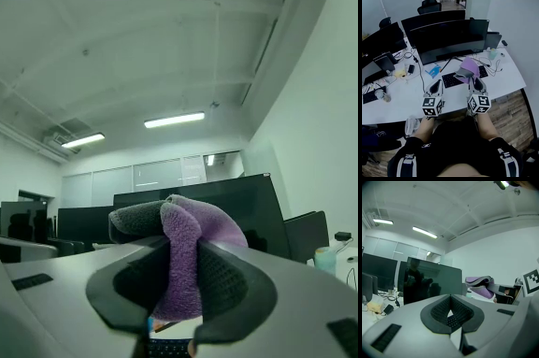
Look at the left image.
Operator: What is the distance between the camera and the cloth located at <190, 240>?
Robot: Roughly 0.10 m.
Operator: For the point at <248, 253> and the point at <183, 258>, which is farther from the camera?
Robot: The point at <183, 258>.
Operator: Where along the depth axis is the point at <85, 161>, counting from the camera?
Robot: Roughly 3.85 m.
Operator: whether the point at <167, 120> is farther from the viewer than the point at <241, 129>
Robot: Nope.
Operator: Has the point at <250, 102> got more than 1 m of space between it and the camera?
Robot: Yep.
